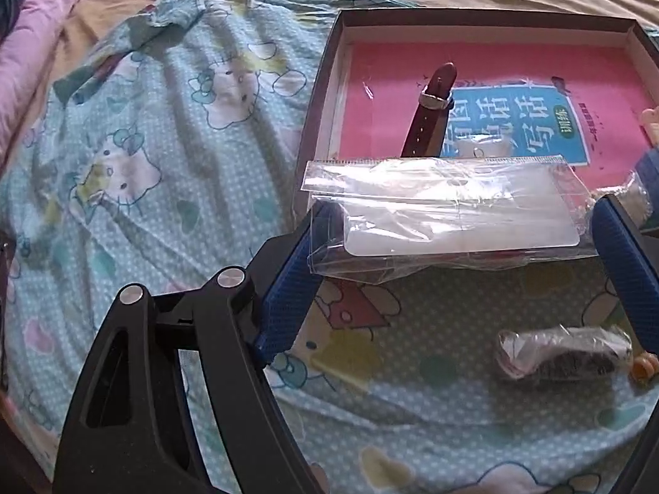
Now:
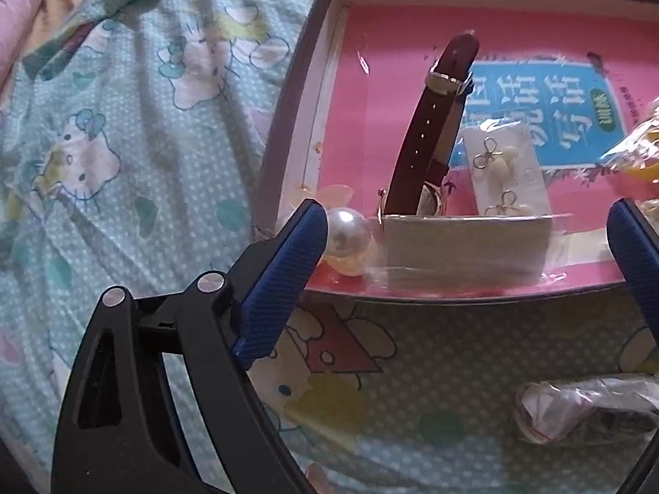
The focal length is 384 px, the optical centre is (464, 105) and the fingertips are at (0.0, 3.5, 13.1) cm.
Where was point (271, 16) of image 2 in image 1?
[288, 52]
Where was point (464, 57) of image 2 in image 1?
[447, 81]
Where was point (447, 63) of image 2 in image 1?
[433, 87]
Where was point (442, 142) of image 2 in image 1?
[432, 144]
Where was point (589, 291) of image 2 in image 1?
[554, 263]
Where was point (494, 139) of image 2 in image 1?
[482, 150]
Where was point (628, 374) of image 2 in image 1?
[589, 326]
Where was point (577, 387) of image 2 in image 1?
[544, 332]
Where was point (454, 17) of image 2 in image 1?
[440, 51]
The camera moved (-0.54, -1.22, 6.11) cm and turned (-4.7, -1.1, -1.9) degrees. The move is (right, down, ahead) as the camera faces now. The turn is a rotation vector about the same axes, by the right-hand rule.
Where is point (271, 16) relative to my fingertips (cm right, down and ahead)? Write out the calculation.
In image 1: (288, 52)
Lens distortion: too large to triangulate
Depth ≈ 27.0 cm
Right of the camera ≈ -15.3 cm
Down from the camera ≈ -7.0 cm
Offset = (right, down, depth) − fingertips = (-15.3, -7.0, 27.0) − (0.0, 3.5, 13.1) = (-15.3, -10.5, 13.9) cm
Between the fingers? no
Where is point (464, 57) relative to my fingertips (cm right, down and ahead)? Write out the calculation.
In image 1: (447, 81)
Lens distortion: small
Corrected for the turn = (447, 81) rotated by (4.7, 1.1, 1.9) degrees = (456, 49)
Parallax in x = 456 − 464 = -8 px, too small to triangulate
Depth ≈ 16.3 cm
Right of the camera = (x − centre x) × depth / focal length = (464 − 464) × 16.3 / 384 = 0.0 cm
Down from the camera = (y − centre y) × depth / focal length = (57 − 105) × 16.3 / 384 = -2.0 cm
Offset = (right, down, depth) − fingertips = (0.0, -2.0, 16.3) − (0.0, 3.5, 13.1) = (0.0, -5.5, 3.2) cm
Between the fingers? no
